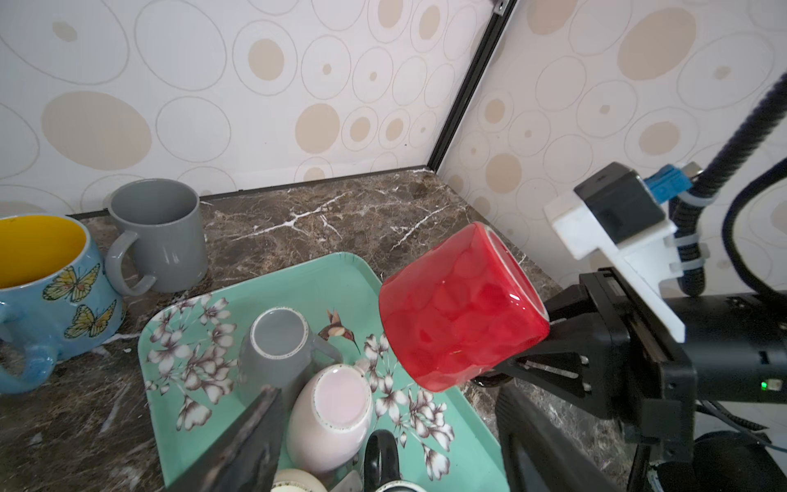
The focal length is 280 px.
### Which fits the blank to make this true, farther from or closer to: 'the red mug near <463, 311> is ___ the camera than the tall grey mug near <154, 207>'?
Closer to.

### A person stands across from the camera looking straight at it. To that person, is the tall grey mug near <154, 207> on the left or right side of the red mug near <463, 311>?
Right.

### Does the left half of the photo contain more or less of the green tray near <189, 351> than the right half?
More.

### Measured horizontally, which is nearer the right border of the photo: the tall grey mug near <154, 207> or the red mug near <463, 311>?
The red mug.

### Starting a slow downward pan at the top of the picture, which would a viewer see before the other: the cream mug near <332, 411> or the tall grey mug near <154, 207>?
The tall grey mug.

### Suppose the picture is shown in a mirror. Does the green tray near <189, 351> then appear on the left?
No.

